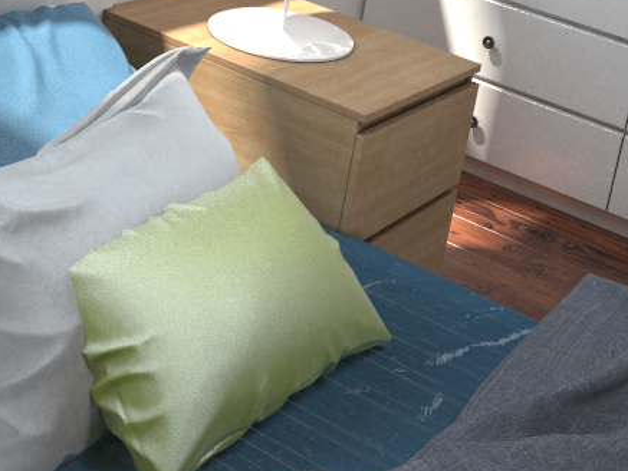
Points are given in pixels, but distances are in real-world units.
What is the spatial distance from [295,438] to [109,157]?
1.43 feet

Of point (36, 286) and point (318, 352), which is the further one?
point (318, 352)

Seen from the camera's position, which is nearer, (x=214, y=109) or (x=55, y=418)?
(x=55, y=418)

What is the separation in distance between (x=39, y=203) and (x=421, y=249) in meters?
1.07

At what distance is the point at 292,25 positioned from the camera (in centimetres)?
241

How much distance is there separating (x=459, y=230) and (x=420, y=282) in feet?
2.93

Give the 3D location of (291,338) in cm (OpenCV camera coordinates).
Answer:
(-3, 12, 166)

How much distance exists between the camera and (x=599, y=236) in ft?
9.99

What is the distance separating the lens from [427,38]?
3.15 metres

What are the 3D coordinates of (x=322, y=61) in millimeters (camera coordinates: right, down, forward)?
(14, -310, 2284)

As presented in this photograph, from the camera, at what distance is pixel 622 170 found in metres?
2.97

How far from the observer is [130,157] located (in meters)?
1.75

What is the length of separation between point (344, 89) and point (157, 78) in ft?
1.16

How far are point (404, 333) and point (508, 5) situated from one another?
1.32 meters

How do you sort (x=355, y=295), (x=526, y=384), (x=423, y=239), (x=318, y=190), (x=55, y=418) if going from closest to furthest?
(x=55, y=418)
(x=526, y=384)
(x=355, y=295)
(x=318, y=190)
(x=423, y=239)

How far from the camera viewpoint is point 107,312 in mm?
1553

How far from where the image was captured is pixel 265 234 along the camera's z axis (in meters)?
1.70

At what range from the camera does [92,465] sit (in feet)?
5.18

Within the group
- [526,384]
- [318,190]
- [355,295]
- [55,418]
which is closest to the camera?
[55,418]

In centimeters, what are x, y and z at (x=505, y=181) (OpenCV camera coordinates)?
(48, -13, 320)

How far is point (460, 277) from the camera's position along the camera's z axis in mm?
2758

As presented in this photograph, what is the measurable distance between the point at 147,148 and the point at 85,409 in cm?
38

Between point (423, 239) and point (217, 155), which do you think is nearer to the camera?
point (217, 155)
